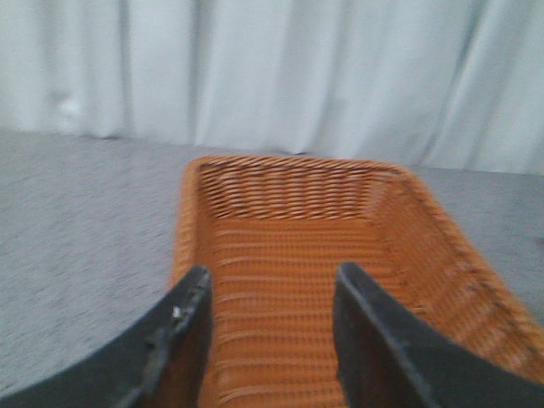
farther from lens, pixel (178,333) or the brown woven wicker basket seen at (299,290) - The brown woven wicker basket seen at (299,290)
pixel (339,321) vs pixel (357,157) nearer - Pixel (339,321)
larger camera distance pixel (293,178) or pixel (434,274) - Pixel (293,178)
camera-nearest of pixel (255,232) and pixel (274,81) - Pixel (255,232)
pixel (434,274) ↔ the brown woven wicker basket seen at (299,290) distance - 115 mm
